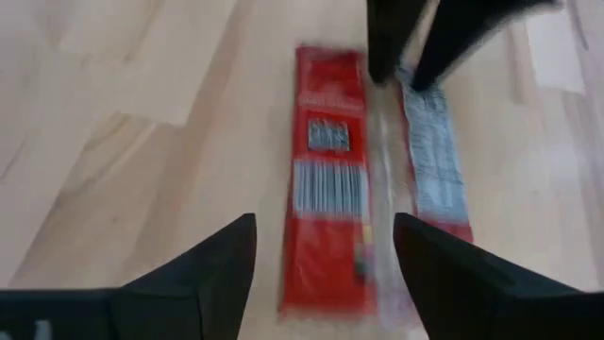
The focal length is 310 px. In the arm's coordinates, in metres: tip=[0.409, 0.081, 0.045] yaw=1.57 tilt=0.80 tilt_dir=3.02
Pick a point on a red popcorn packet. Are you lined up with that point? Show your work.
Red popcorn packet: pixel (327, 245)
Going straight down, the gripper lands at: (310, 247)
Offset right in the picture ~ 0.008 m
Offset up in the picture ~ 0.001 m
Picture right, in the arm's axes = (cos(yaw), sin(yaw)) = (cos(1.57), sin(1.57)) = (0.001, 1.000)
Picture up, in the arm's axes = (-sin(yaw), cos(yaw)) = (-1.000, 0.001)
Move = offset right * picture right + offset up * picture up = 0.008 * (0.001, 1.000) + 0.001 * (-1.000, 0.001) = (-0.001, 0.008) m
Goal = tip + move = (0.409, 0.081) + (-0.001, 0.008) = (0.408, 0.089) m
Length of the move = sqrt((-0.001)**2 + 0.008**2) = 0.008 m
Lined up (within 0.02 m)? 0.008 < 0.02, so yes
